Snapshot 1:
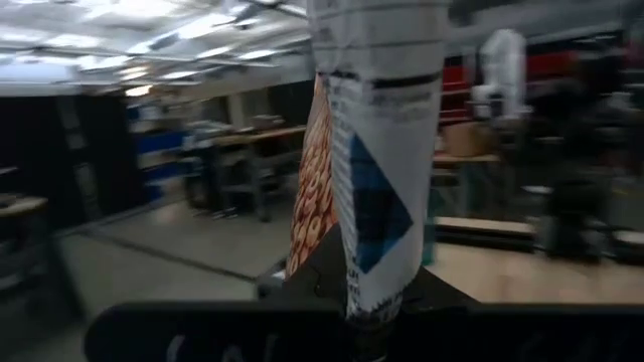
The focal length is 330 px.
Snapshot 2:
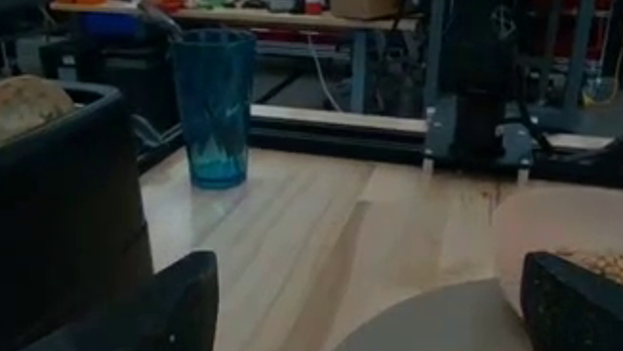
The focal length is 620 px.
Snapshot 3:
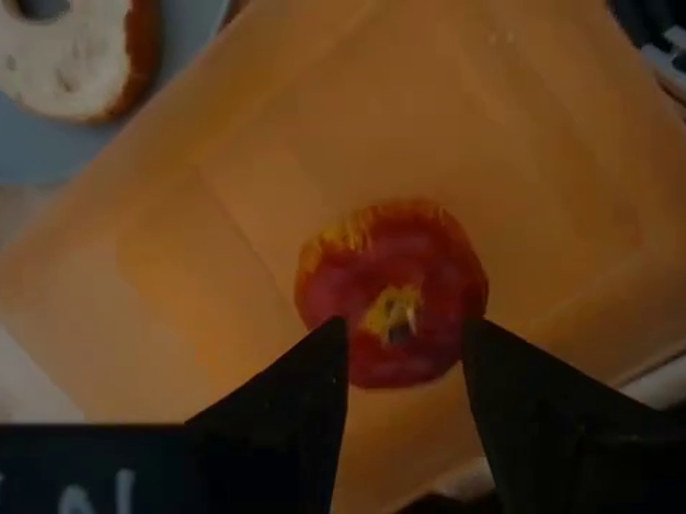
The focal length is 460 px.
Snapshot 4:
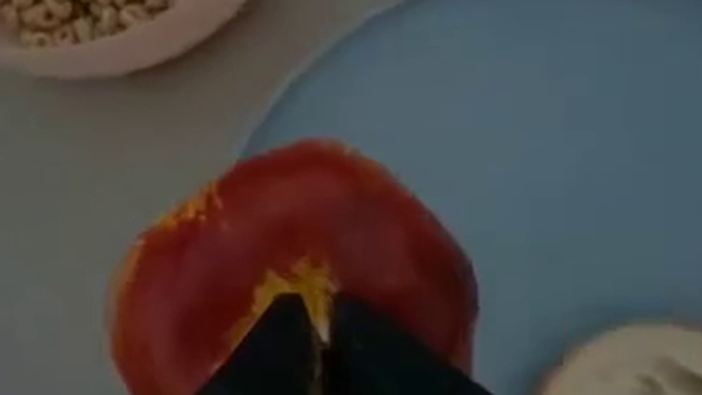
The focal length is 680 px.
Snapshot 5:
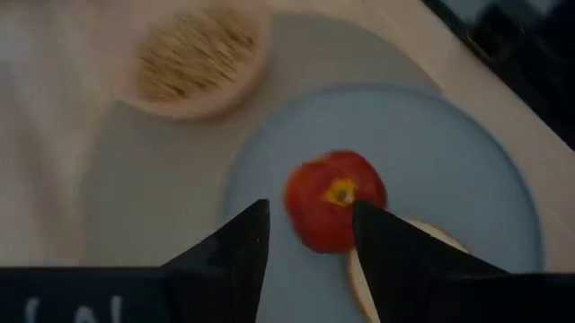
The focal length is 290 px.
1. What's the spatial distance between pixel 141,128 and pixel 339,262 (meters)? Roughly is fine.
0.2 m
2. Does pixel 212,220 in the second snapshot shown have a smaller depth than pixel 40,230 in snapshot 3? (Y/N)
N
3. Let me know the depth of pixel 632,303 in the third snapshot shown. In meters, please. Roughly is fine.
0.2 m
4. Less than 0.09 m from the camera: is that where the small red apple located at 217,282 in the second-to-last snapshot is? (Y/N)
N
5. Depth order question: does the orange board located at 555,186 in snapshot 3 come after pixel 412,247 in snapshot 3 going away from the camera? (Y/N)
Y
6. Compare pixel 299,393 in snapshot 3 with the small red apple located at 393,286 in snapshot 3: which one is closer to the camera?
Pixel 299,393 in snapshot 3
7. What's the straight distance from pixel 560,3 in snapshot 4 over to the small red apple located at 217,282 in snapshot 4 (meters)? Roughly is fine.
0.2 m
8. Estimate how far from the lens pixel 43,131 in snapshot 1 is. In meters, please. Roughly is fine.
3.6 m
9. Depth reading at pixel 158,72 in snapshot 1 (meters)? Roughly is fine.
5.0 m
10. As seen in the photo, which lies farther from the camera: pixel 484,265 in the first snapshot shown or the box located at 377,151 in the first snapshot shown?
Pixel 484,265 in the first snapshot shown
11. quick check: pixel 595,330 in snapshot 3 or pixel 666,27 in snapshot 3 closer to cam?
Pixel 666,27 in snapshot 3
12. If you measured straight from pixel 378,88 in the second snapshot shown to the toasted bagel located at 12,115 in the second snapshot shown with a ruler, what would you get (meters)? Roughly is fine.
3.0 m
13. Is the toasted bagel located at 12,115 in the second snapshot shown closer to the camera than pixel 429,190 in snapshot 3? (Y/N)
N
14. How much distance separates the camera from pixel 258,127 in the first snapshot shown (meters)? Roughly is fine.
4.3 m
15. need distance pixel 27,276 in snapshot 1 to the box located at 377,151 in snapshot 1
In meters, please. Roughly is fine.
2.9 m
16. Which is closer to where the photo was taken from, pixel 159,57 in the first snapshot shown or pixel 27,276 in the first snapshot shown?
Pixel 27,276 in the first snapshot shown
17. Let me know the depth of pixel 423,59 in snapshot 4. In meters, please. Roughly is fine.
0.3 m
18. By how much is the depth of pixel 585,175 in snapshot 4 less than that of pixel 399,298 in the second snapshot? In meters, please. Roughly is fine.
0.2 m
